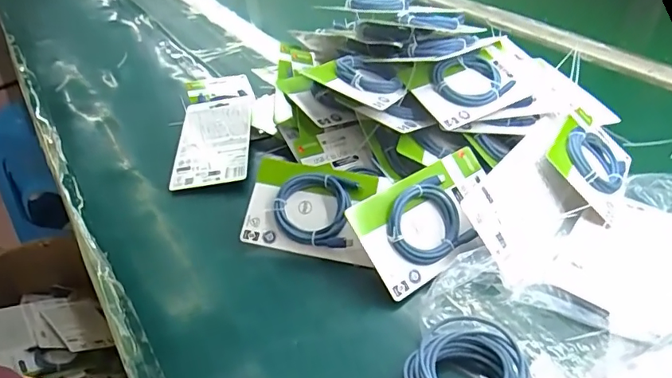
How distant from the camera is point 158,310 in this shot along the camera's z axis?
51.0 centimetres

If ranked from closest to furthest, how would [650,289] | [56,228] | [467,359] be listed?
[467,359], [650,289], [56,228]

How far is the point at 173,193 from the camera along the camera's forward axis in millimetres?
627

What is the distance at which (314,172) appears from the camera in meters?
0.547

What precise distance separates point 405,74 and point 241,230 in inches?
10.22

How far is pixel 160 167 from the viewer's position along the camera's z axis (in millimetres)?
682

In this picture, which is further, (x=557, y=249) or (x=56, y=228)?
(x=56, y=228)

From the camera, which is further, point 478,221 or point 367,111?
point 367,111

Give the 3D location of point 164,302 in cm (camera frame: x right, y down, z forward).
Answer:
(-17.9, 11.9, 51.6)

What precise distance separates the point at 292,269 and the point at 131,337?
16.6 cm

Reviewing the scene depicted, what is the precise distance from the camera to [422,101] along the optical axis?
22.18 inches

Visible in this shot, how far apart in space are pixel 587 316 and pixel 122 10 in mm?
1300

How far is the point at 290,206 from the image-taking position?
1.784 feet

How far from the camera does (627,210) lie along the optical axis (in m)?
0.525

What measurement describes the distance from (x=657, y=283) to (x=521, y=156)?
6.88 inches

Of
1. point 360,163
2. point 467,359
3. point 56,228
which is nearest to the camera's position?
point 467,359

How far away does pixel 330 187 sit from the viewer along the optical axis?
1.762 ft

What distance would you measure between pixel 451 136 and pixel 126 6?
1.061m

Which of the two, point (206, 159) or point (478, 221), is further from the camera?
point (206, 159)

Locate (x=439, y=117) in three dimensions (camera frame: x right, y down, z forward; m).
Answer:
(0.115, -0.080, 0.551)

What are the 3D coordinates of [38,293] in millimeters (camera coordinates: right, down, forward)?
(-657, 231, 1090)

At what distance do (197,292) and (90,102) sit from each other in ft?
1.739

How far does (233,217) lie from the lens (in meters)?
0.581
